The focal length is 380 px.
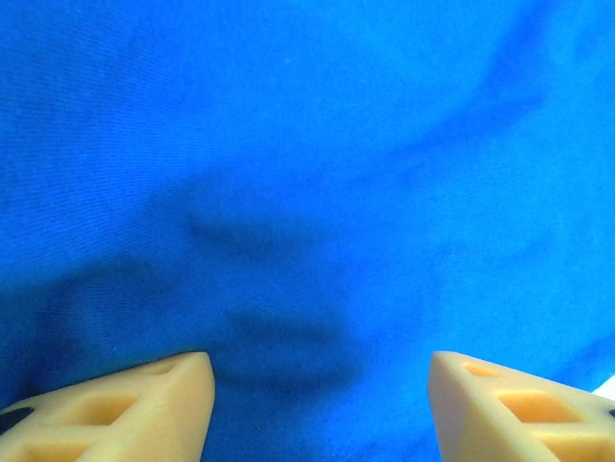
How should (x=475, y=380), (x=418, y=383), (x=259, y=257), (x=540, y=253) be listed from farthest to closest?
(x=540, y=253)
(x=418, y=383)
(x=259, y=257)
(x=475, y=380)

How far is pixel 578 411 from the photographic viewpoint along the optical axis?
0.063 metres

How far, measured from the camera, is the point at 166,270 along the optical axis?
0.085 metres

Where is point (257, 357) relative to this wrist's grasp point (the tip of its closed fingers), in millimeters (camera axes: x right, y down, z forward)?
(-15, -3, 3)

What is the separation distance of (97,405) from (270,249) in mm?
48

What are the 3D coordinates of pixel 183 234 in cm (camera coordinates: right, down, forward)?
(-3.0, 0.1, 8.7)

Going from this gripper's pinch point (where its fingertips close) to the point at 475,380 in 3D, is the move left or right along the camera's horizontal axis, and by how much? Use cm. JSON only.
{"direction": "right", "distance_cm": 3.1}

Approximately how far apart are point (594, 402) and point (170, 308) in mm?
84

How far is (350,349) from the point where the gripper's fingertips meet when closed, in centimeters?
1.6

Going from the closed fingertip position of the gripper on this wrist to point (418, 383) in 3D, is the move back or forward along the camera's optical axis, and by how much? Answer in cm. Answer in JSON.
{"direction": "forward", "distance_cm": 2.3}

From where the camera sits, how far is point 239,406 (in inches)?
3.73

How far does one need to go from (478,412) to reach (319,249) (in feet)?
0.172

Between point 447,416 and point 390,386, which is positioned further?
point 390,386

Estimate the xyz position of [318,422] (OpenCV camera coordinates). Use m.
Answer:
(0.002, 0.051, 0.101)

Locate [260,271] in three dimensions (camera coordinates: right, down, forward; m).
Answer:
(-0.013, 0.010, 0.095)

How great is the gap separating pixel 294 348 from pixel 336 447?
30mm

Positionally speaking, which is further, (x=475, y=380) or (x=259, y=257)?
(x=259, y=257)

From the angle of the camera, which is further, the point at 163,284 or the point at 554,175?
the point at 554,175

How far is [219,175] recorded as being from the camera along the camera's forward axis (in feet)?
0.297

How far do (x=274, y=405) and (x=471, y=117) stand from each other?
11.1 centimetres

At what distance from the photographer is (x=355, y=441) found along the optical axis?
105 mm

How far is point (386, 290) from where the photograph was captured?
0.366 feet

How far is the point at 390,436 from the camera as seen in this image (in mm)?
111

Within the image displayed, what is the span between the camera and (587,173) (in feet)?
0.536

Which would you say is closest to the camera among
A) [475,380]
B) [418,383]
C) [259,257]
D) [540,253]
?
[475,380]

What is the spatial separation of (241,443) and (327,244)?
0.055 m

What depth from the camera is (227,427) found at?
9.3 cm
